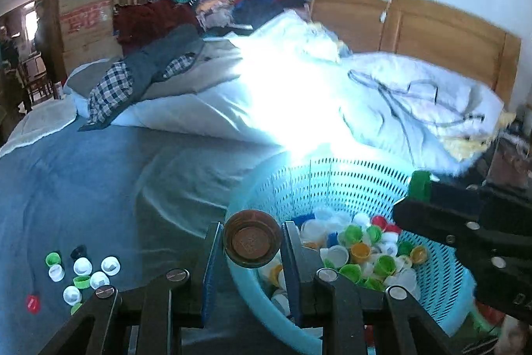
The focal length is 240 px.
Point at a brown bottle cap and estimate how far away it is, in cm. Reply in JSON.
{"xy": [251, 244], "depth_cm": 11.6}
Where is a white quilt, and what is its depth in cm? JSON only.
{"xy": [287, 100], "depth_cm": 66.0}
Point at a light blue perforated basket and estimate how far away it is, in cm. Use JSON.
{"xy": [350, 178], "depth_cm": 40.6}
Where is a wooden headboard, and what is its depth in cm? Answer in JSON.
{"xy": [423, 34], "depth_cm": 84.5}
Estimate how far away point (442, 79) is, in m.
0.672
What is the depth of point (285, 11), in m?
1.330
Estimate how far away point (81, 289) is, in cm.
26.3
